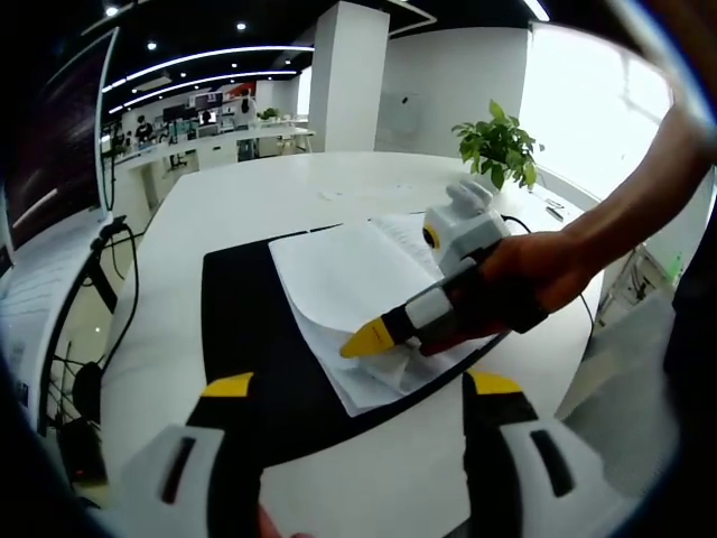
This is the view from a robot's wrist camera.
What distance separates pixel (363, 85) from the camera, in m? Maybe 2.268 m.
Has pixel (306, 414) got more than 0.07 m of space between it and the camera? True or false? True.
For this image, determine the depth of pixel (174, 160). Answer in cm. 381.4 cm, roughly.
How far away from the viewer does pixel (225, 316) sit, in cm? Around 23.6 cm.
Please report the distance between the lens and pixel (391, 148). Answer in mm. I'd estimate 3291 mm.
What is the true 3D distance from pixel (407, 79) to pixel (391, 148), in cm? I'd say 117.4 cm.
